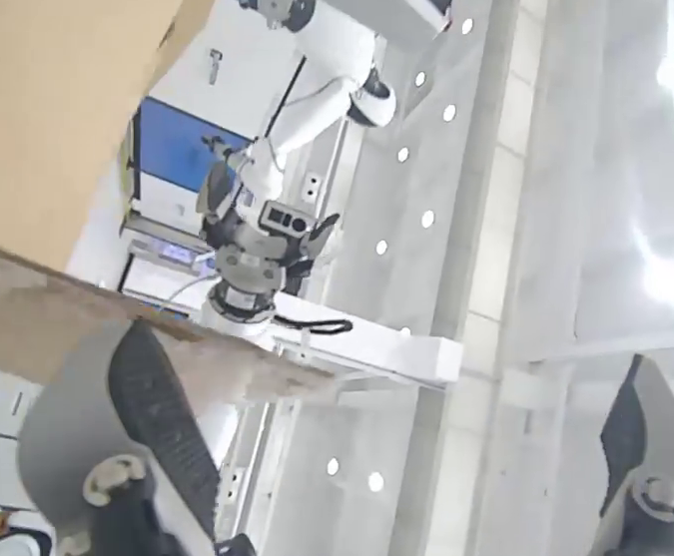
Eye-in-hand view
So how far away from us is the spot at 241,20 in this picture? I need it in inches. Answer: About 118.4 inches
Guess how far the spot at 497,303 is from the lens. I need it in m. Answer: About 7.286 metres
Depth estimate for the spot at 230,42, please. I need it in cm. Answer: About 319.0 centimetres
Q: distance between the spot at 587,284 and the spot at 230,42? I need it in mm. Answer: About 5241 millimetres
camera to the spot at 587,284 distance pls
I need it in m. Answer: About 6.156 metres
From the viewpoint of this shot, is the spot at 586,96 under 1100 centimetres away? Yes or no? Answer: Yes
